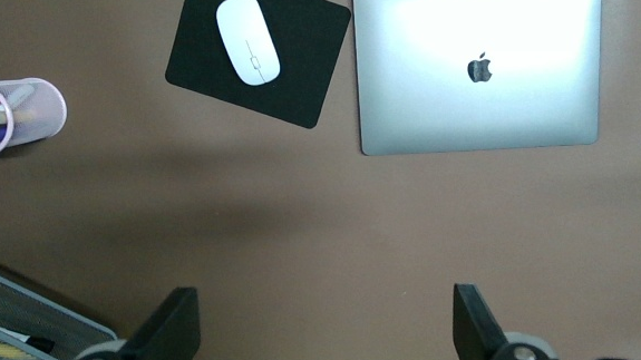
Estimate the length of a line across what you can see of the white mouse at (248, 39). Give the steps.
Actual span ≈ 5.7 cm
Edge pixels: (225, 48), (269, 32)
Apparent span = √((269 - 225)² + (48 - 32)²) = 47 px
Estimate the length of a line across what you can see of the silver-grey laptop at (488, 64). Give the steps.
Actual span ≈ 30.1 cm
Edge pixels: (358, 72), (598, 58)
Apparent span = √((598 - 358)² + (72 - 58)²) = 240 px
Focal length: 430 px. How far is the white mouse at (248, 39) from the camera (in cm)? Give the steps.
Depth = focal length × actual span / apparent span = 430 × 5.7 / 47 = 52.1 cm
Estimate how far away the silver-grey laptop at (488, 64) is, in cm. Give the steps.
Depth = focal length × actual span / apparent span = 430 × 30.1 / 240 = 53.9 cm
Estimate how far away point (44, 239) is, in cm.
59.9
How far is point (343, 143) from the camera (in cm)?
56.6
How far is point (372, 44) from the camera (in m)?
0.540
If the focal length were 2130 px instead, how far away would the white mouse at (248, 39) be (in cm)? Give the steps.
Depth = focal length × actual span / apparent span = 2130 × 5.7 / 47 = 258.3 cm
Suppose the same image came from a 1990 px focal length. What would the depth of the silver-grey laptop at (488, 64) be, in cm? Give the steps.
Depth = focal length × actual span / apparent span = 1990 × 30.1 / 240 = 249.6 cm
